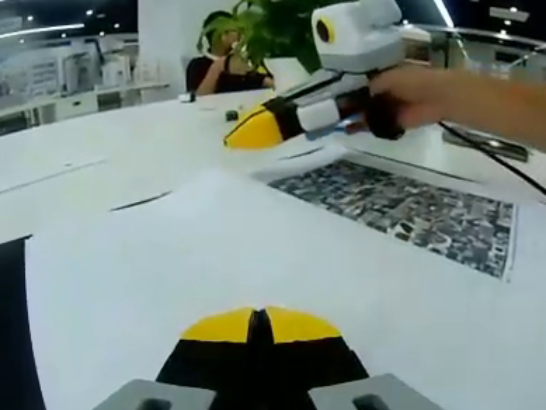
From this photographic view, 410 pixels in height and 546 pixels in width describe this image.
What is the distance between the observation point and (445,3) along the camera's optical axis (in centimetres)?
358.3

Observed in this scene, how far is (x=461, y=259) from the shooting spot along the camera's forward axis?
0.492ft

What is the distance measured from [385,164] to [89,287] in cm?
30.8

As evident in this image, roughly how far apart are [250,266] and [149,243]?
6.9 cm

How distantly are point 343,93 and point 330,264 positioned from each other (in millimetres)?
143

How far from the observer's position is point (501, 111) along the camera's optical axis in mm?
213

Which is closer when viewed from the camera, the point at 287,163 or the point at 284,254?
the point at 284,254

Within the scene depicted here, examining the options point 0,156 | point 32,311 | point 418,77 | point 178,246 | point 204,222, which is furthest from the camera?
point 0,156

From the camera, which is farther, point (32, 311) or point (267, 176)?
point (267, 176)

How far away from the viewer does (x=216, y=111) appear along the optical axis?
27.43 inches

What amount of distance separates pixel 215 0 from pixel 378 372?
144.75 inches

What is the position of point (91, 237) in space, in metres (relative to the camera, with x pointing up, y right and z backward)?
(-0.027, -0.126, -0.180)

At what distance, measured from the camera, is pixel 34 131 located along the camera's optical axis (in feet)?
1.976

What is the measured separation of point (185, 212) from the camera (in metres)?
0.218

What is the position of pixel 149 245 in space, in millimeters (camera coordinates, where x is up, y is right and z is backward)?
(-27, -78, -178)

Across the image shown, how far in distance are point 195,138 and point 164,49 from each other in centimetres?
309.2

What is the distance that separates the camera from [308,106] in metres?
0.229

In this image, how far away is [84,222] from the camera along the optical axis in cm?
19.8

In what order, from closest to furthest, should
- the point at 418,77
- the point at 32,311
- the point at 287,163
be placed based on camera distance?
the point at 32,311, the point at 418,77, the point at 287,163

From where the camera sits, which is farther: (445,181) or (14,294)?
(445,181)

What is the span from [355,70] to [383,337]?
20.4cm

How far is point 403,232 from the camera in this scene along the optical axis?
7.16 inches

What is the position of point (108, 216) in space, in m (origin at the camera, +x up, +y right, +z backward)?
(-0.012, -0.128, -0.207)
